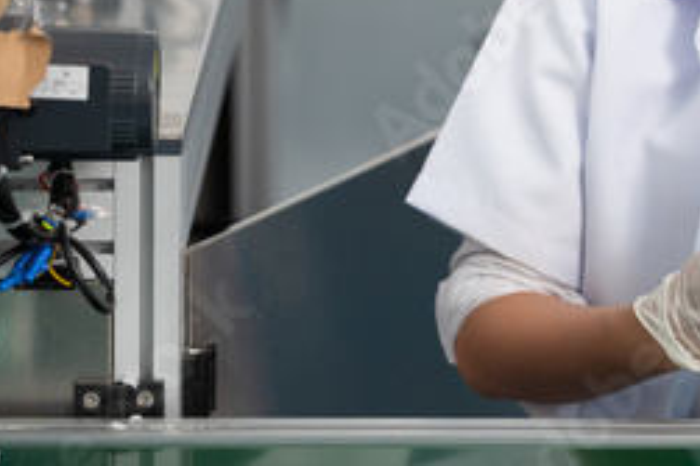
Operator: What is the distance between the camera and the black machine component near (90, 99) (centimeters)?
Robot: 204.9 cm
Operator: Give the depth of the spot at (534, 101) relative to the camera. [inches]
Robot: 88.6 in
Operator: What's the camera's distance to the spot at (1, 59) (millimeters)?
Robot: 1994 mm
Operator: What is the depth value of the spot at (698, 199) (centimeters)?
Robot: 226.4 cm
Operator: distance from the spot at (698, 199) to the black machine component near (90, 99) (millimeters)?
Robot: 518 mm
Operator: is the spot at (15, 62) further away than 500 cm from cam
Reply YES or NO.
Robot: NO
